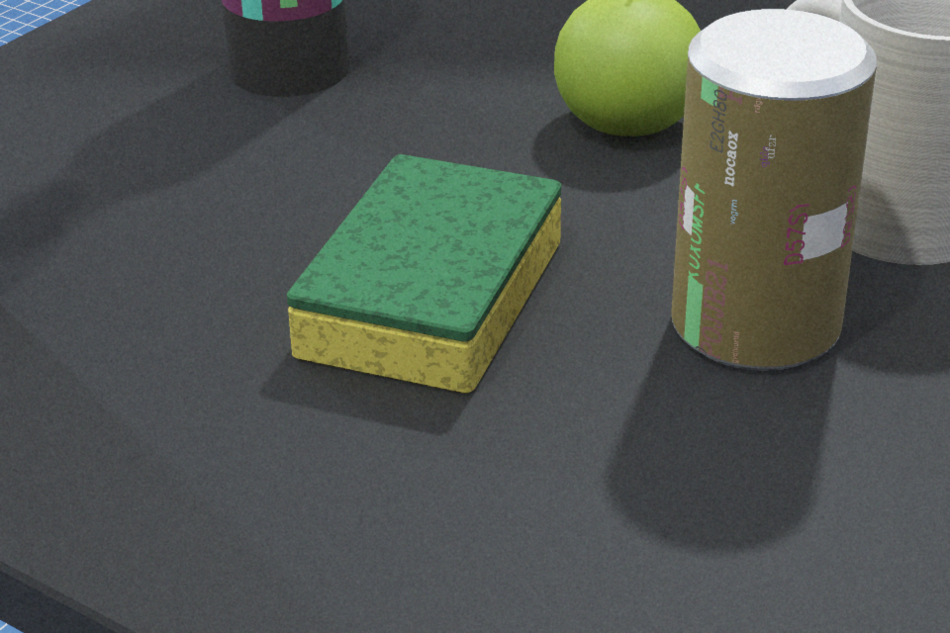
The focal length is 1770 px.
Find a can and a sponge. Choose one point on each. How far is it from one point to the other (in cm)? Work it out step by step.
Can: at (770, 186), depth: about 62.1 cm
Sponge: at (427, 273), depth: about 67.3 cm
Offset across the image: about 12.5 cm
Depth offset = 67.3 - 62.1 = 5.2 cm
Total distance = sqrt(offset across the image^2 + depth offset^2) = sqrt(12.5^2 + 5.2^2) = 13.5 cm
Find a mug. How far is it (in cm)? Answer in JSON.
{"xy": [902, 128], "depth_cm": 69.7}
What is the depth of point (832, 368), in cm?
67.2
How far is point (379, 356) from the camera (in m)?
0.66
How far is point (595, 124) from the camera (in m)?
0.81
